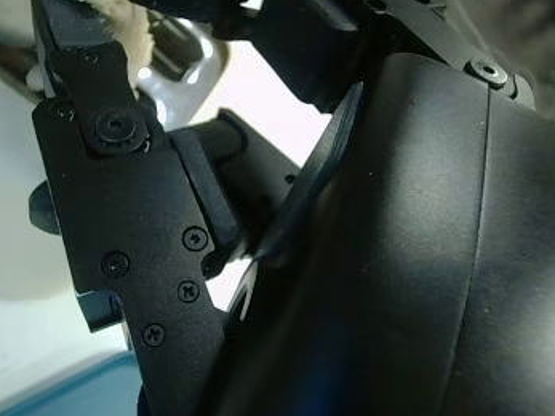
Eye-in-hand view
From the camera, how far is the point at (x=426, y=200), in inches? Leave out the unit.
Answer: 2.5
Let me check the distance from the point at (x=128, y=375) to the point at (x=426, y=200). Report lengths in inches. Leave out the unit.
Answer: 11.6
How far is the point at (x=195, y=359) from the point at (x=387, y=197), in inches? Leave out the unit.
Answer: 1.4
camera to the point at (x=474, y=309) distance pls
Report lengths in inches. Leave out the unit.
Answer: 2.3
